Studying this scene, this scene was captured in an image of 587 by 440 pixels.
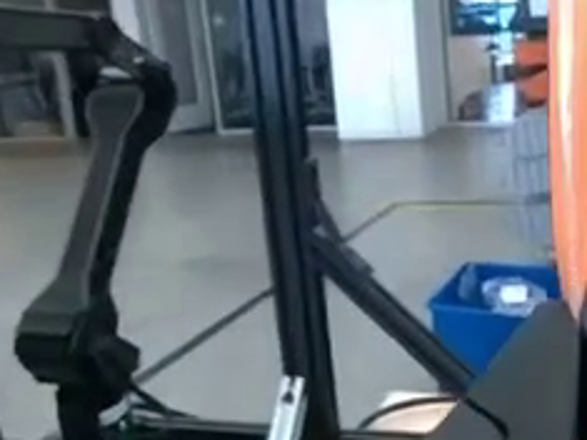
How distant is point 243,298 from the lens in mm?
3803

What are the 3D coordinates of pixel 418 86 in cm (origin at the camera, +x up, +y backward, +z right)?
(89.2, -535.3, 83.4)

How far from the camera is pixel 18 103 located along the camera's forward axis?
17.802 feet

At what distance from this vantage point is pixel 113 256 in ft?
2.81

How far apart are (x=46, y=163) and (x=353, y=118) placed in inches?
77.94

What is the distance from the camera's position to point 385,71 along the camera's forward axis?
5.40m

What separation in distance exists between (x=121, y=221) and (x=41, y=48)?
0.19m

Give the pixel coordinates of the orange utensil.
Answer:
[568,113]

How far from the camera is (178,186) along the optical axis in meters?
5.72

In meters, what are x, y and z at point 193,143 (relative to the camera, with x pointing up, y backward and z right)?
(0.517, -5.741, -0.633)

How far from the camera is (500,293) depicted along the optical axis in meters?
2.38

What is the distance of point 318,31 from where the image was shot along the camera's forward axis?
5509mm

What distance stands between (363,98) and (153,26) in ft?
4.63

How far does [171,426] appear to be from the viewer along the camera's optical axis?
85.1cm

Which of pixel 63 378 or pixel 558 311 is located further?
pixel 63 378

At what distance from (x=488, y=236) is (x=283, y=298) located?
3.25 metres
